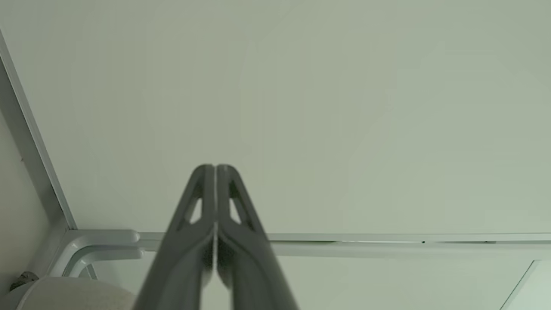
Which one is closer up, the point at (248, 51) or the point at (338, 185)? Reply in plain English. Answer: Of the point at (248, 51) and the point at (338, 185), the one in front from the camera's view is the point at (248, 51).
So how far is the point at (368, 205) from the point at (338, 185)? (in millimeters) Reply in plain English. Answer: Measured in 3D, the distance from the point at (368, 205) to the point at (338, 185) is 93 millimeters.
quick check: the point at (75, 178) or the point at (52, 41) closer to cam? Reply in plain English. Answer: Measured from the camera, the closer of the point at (75, 178) and the point at (52, 41) is the point at (52, 41).
